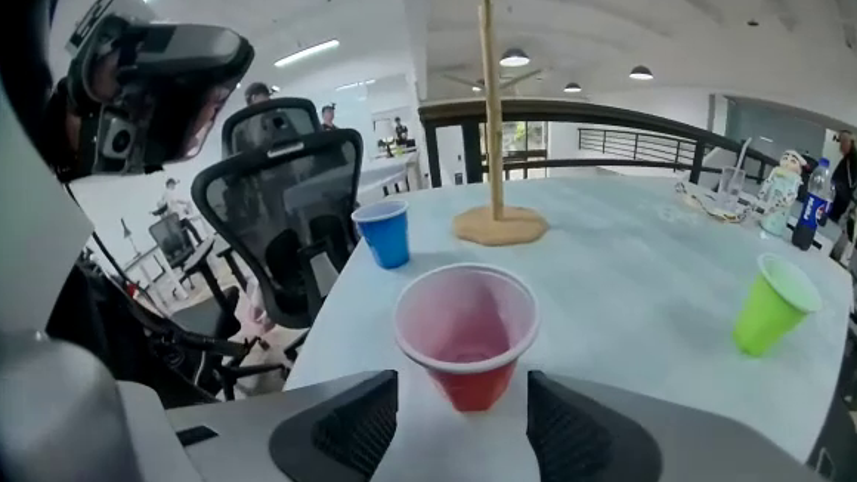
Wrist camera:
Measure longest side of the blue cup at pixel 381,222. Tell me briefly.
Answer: Roughly 90 millimetres.
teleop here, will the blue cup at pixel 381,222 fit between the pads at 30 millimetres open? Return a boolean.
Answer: False
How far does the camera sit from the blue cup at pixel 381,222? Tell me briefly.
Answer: Depth: 262 millimetres.
